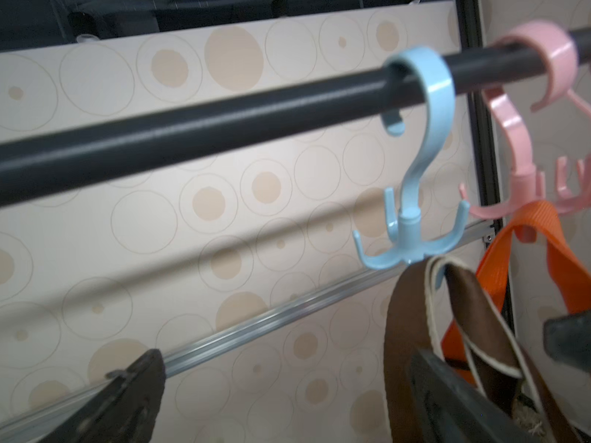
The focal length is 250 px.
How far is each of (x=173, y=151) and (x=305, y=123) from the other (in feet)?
0.178

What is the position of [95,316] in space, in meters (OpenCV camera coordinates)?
(-0.342, 0.152, 0.414)

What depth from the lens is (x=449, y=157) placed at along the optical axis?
61.8 cm

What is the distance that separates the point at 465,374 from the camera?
12.6 centimetres

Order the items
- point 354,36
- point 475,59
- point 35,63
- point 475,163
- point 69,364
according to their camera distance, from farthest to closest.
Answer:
point 475,163, point 354,36, point 69,364, point 35,63, point 475,59

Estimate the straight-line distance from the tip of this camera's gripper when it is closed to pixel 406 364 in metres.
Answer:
0.071

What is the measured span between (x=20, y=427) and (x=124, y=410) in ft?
1.823

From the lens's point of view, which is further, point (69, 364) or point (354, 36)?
point (354, 36)

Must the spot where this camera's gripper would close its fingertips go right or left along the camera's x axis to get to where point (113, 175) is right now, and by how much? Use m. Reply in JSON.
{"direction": "left", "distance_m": 0.065}

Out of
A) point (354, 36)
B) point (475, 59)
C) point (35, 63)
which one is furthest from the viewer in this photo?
point (354, 36)

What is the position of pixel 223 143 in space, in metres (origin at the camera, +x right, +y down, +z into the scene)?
(-0.029, -0.029, 0.098)

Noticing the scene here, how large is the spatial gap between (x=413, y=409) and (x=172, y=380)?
494 millimetres

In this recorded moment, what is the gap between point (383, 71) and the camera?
11.3cm

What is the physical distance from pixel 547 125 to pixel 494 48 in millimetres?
570

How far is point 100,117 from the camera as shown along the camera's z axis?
1.281ft

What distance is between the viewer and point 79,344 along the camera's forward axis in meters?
0.410

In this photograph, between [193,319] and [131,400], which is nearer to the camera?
[131,400]

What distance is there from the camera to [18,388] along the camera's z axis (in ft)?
1.277

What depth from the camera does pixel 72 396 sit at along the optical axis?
40.5 cm

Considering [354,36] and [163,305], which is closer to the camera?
[163,305]

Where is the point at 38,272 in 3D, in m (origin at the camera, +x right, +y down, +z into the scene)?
(-0.411, 0.077, 0.384)

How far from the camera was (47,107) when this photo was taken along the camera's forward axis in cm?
36.9

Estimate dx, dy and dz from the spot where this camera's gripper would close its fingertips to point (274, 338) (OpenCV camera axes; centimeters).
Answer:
(-4.2, 18.0, 42.6)

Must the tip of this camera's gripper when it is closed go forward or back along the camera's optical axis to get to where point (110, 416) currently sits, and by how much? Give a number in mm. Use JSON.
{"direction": "back", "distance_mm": 31}

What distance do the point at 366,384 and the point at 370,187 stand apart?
443 millimetres

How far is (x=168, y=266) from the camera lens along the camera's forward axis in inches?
17.39

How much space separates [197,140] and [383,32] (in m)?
0.600
